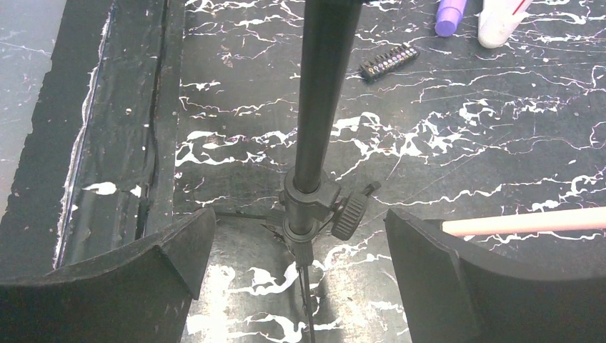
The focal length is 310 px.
Question: A person stands in front of the camera, facing it. Which of their hands, left or right, is farther from the beige-pink tube seen at (584, 218)?
Answer: Right.

Question: Poking the black rod seen at (335, 44) so it drifts toward the beige-pink tube seen at (584, 218): left or right side, as the camera sees it?
Answer: Left.

Question: To get the purple tube seen at (451, 14) sliding away from the black rod seen at (335, 44), which side of it do I hit, left or right, camera view?
Answer: Left.

Question: Using top-left origin pixel coordinates, which of the purple tube seen at (451, 14) or the beige-pink tube seen at (584, 218) has the maximum vertical coordinate?
Answer: The beige-pink tube.

Question: Is it false that the beige-pink tube seen at (584, 218) is closer to the camera than the black rod seen at (335, 44)?
Answer: Yes.

